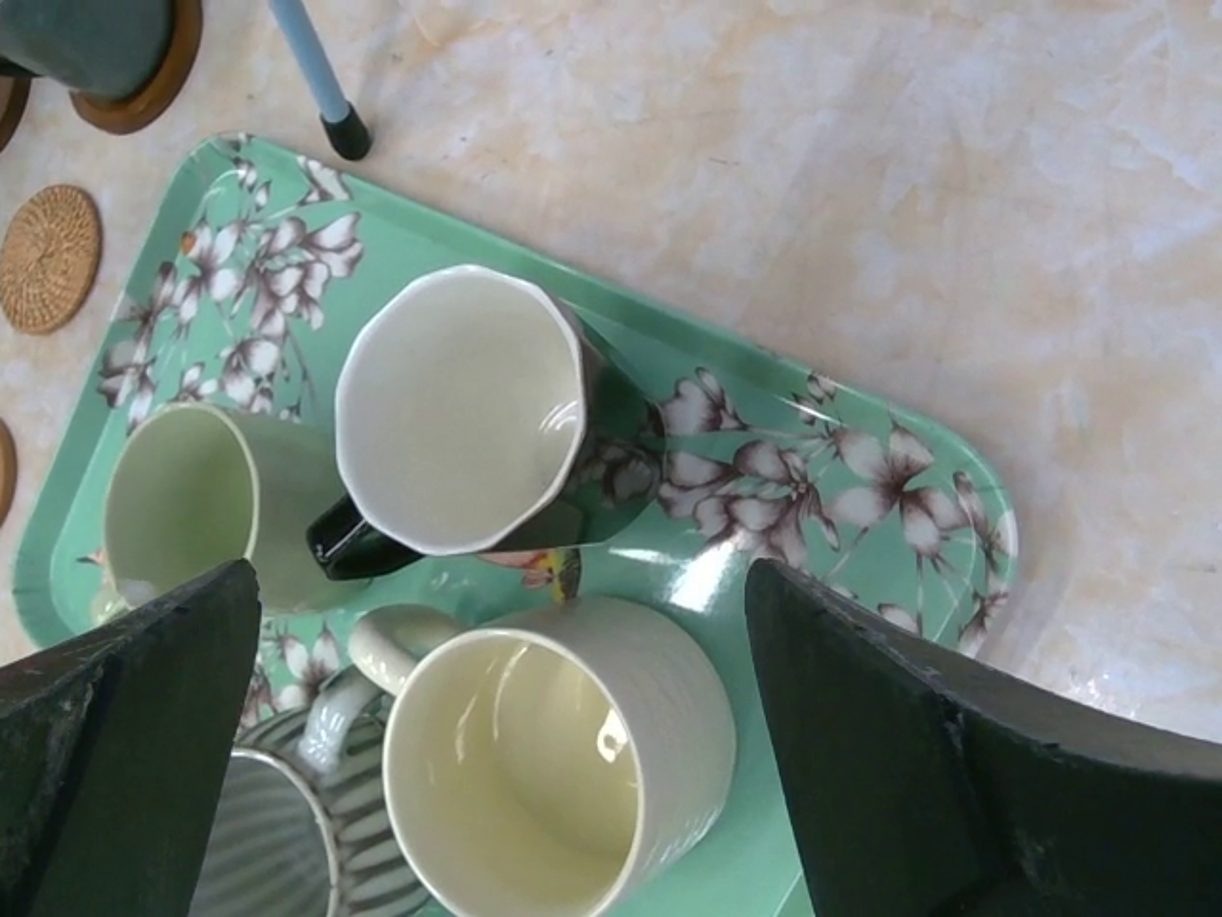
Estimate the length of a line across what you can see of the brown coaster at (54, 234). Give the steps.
Actual size: about 9.7 cm
Opposite edges: (30, 333), (67, 185)
Apparent size = sqrt((67 - 30)^2 + (333 - 185)^2) = 153 px
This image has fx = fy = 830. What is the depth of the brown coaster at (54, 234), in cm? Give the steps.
Distance from the camera = focal length * actual size / apparent size = 830 * 9.7 / 153 = 52.6 cm
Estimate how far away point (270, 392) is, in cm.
42.1
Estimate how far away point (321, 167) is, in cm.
40.6
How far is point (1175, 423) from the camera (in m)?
0.25
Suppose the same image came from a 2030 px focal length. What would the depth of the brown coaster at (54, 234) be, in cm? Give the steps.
Distance from the camera = focal length * actual size / apparent size = 2030 * 9.7 / 153 = 128.7 cm
